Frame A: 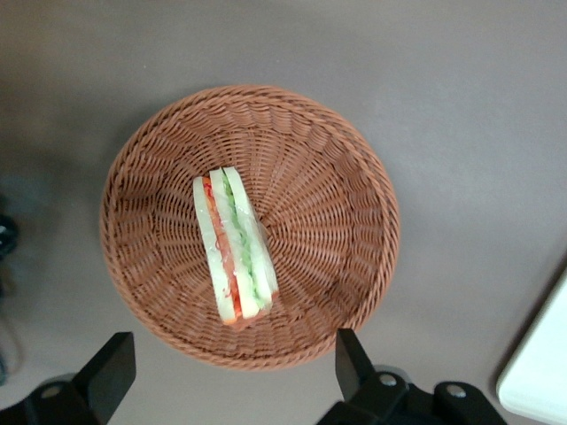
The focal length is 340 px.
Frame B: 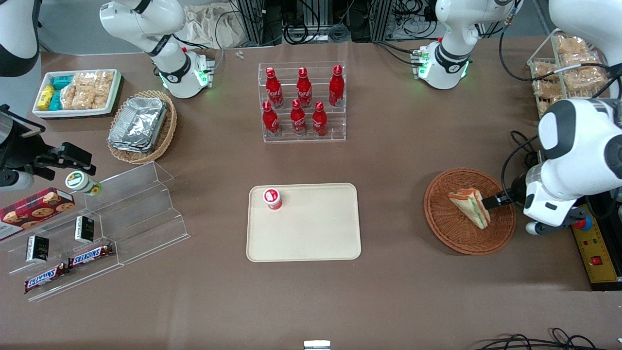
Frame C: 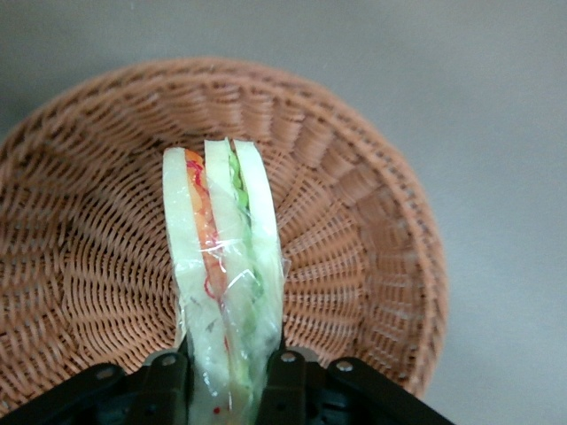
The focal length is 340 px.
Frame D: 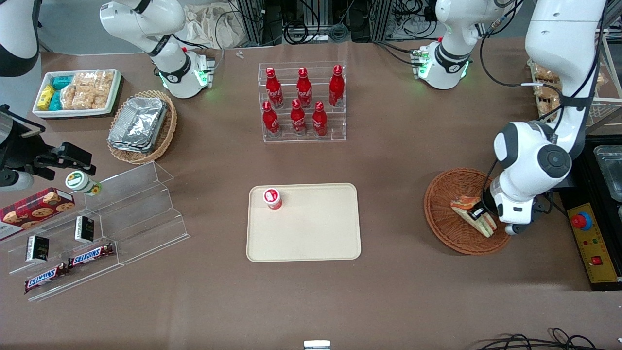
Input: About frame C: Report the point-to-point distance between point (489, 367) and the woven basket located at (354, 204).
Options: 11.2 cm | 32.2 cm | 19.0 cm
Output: 19.0 cm
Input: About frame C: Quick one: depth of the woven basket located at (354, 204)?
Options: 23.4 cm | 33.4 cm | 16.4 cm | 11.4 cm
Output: 23.4 cm
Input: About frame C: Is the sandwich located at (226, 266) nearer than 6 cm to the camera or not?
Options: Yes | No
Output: No
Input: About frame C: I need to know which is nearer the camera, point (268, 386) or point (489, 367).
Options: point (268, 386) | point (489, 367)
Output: point (268, 386)
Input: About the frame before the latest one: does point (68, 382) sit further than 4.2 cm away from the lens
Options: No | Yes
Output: Yes
